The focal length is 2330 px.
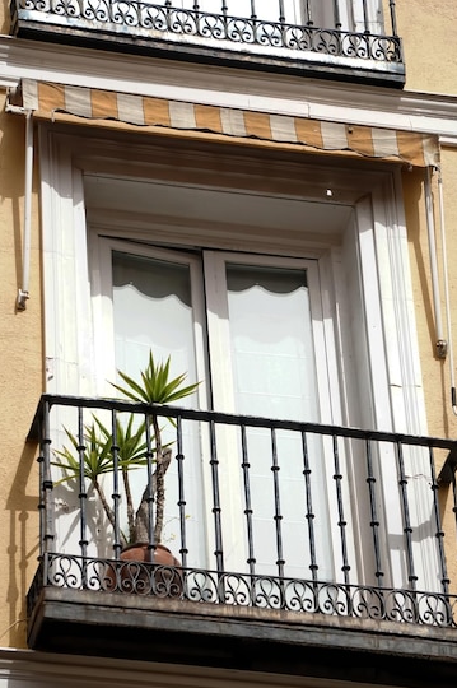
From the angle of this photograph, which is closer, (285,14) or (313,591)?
(313,591)

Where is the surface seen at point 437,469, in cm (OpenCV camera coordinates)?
(102, 61, 1141)

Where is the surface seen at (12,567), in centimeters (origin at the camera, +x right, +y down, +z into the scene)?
(-98, 101, 1059)

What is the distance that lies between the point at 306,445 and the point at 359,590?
2.48 ft

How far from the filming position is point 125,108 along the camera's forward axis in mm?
11679

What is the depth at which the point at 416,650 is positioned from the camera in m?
10.5

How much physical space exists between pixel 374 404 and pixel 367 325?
1.51ft

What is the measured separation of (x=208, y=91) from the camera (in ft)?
39.7

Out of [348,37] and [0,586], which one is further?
[348,37]

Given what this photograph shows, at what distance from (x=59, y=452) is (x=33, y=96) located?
73.1 inches

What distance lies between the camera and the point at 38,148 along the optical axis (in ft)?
38.3

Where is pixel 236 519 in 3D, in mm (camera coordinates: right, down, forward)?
(37, 851, 11336)

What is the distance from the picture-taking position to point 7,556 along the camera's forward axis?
10.6 meters

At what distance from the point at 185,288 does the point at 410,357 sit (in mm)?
1273

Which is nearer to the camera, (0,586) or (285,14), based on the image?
(0,586)

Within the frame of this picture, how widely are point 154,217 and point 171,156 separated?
383 mm

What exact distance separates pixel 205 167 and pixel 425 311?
1352 millimetres

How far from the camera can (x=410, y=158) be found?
39.3ft

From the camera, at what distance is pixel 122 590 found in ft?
33.9

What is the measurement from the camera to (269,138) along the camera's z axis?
11.8m

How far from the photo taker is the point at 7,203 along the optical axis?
11516 millimetres
